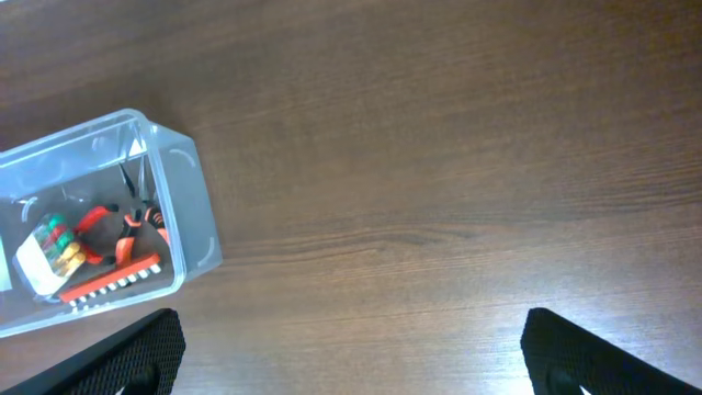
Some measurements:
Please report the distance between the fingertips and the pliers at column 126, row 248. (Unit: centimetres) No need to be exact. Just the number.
44
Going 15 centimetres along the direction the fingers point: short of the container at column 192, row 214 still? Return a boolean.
True
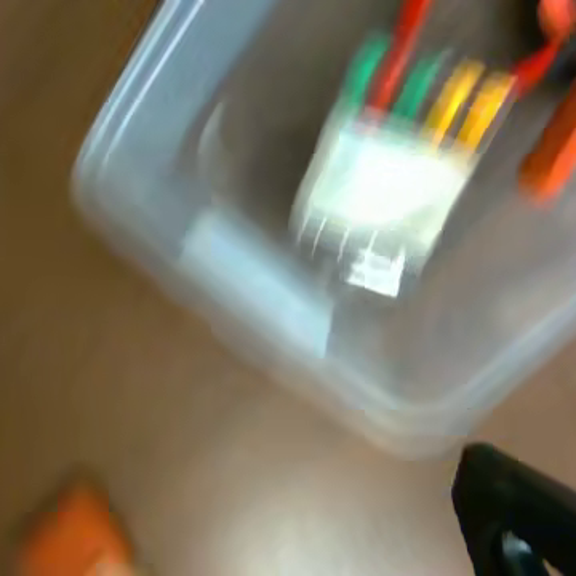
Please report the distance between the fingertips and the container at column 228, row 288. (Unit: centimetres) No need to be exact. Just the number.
22
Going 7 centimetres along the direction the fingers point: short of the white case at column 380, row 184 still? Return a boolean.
True
